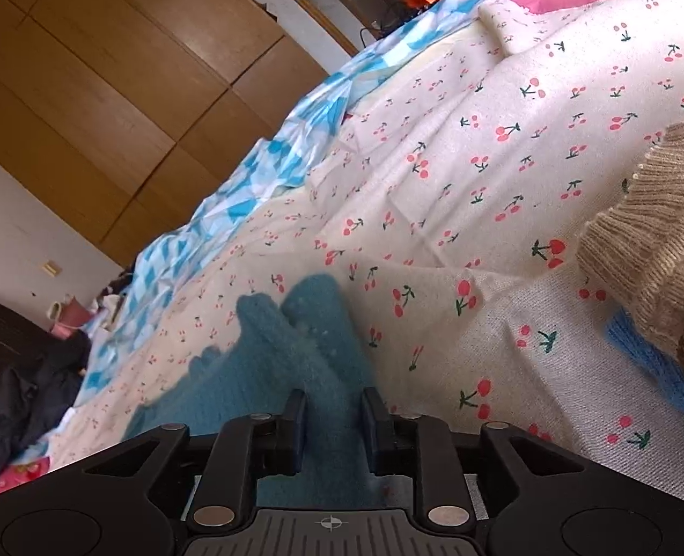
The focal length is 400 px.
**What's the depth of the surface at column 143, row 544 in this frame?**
44 mm

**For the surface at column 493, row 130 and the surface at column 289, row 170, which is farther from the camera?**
the surface at column 289, row 170

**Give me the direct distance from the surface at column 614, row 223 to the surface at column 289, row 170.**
553 mm

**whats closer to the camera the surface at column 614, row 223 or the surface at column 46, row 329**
the surface at column 614, row 223

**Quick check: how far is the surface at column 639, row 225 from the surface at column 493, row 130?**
176 mm

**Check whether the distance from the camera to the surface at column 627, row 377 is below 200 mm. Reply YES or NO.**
YES

